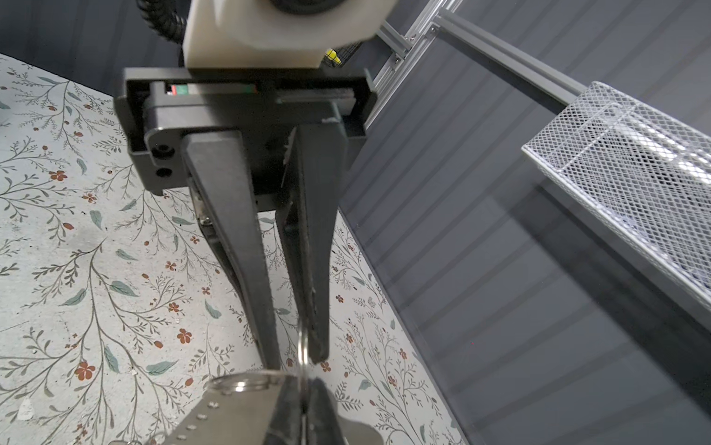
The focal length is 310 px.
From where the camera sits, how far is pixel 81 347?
0.831ft

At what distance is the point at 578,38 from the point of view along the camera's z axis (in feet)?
1.912

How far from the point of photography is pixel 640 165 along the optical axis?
41.7 centimetres

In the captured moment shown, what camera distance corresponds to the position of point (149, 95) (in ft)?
0.333

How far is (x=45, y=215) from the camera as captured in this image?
0.991 feet

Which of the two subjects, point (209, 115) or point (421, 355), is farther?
point (421, 355)

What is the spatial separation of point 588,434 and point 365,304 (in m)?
0.346

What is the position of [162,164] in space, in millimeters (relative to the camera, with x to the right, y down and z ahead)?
(-75, -21, 112)

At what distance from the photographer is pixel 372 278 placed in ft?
2.301

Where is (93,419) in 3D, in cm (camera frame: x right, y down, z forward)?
(-21.7, 15.4, 23.1)

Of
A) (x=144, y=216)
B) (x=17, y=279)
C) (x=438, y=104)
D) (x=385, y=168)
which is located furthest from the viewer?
(x=385, y=168)

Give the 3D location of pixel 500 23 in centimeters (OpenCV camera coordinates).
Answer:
(28.3, -37.4, 67.8)

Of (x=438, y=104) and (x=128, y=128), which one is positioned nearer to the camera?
(x=128, y=128)

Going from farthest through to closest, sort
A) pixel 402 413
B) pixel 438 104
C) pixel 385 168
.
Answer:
pixel 385 168
pixel 438 104
pixel 402 413

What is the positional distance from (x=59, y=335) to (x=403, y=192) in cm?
65.6

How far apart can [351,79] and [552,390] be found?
56.2cm

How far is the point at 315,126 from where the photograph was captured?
11.8 cm

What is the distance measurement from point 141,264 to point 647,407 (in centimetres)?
65.2

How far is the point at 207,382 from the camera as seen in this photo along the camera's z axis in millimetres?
317

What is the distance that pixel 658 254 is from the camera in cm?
38.5

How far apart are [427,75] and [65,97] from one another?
2.392ft

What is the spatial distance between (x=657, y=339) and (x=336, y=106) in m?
0.541

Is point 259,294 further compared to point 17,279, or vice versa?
point 17,279
